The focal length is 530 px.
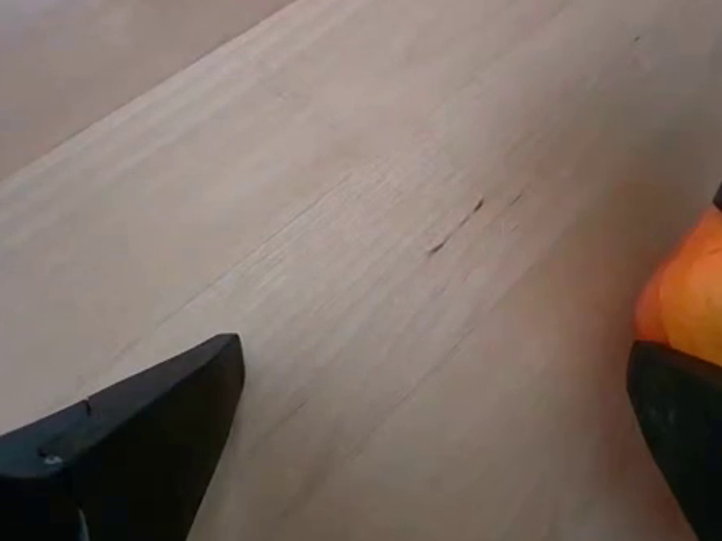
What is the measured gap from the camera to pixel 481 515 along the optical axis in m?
0.113

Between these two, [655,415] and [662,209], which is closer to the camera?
[655,415]

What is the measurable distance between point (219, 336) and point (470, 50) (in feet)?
0.338

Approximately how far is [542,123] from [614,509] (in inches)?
3.86

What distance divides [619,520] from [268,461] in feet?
0.261

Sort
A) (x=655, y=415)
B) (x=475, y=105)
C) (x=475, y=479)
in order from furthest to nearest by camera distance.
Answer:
1. (x=475, y=105)
2. (x=475, y=479)
3. (x=655, y=415)

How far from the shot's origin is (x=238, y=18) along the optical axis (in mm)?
137

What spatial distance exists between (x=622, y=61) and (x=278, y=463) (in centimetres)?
14.7

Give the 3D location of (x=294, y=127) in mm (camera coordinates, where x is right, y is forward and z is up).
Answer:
(-16, 131, 35)

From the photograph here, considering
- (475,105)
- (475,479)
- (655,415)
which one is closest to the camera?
(655,415)

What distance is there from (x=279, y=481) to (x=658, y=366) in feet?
0.246

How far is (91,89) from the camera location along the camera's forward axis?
0.410 feet

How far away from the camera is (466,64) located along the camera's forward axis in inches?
5.73

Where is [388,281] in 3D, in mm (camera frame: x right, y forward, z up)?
(6, 124, -3)

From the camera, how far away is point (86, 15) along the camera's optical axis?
0.427 feet

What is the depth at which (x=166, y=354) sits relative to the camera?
0.112 meters

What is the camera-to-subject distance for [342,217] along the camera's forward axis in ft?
0.415

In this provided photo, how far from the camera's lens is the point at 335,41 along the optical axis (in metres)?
0.140

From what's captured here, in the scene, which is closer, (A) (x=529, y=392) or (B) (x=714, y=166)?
(A) (x=529, y=392)

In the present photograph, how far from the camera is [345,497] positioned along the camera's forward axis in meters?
0.109

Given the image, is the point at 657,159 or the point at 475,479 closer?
the point at 475,479

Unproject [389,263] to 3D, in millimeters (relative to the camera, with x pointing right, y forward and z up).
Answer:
(7, 125, 2)

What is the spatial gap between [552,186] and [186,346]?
0.325 ft
